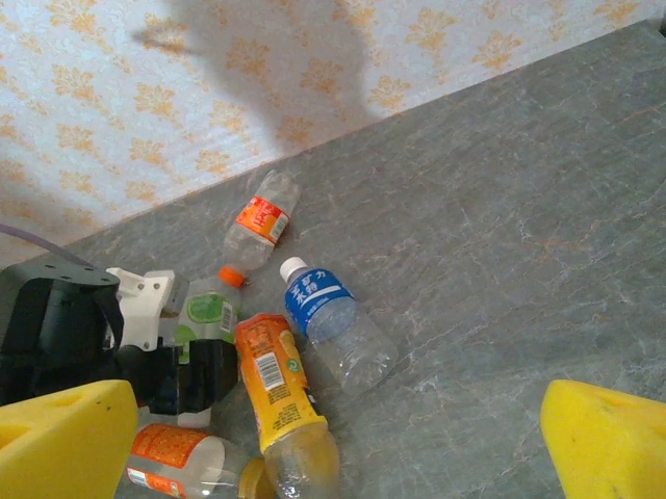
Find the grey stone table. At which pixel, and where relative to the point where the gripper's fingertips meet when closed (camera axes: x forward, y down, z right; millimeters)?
(500,208), offset (345, -76, 175)

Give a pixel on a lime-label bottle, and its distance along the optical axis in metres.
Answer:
(210, 313), 0.456 metres

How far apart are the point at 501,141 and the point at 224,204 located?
399mm

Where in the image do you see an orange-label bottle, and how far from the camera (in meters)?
[261, 220], 0.503 meters

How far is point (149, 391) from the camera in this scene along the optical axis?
0.352 metres

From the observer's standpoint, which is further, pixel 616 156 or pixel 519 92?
pixel 519 92

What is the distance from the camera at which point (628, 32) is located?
488 mm

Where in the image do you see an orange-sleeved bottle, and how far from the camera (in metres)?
(279, 399), 0.362 metres

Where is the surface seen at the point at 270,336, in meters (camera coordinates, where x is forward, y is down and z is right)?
(0.404, 0.090, -0.067)

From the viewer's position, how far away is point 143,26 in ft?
1.497

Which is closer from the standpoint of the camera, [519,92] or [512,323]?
[512,323]

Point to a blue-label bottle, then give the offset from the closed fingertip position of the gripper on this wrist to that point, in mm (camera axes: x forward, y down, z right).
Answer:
[331, 317], offset (294, 33, -6)

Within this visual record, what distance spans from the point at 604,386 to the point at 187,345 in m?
0.366

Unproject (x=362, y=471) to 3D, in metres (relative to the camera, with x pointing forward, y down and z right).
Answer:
(0.362, 0.202, 0.023)

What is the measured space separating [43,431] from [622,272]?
421mm

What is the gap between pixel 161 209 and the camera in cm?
68.2

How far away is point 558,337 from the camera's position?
354 mm

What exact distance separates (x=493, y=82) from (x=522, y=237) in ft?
0.788

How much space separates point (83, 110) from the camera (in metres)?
0.539

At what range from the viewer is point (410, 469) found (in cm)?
34.8

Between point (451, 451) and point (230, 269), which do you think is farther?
point (230, 269)

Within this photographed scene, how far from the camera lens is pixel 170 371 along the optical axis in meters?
0.356
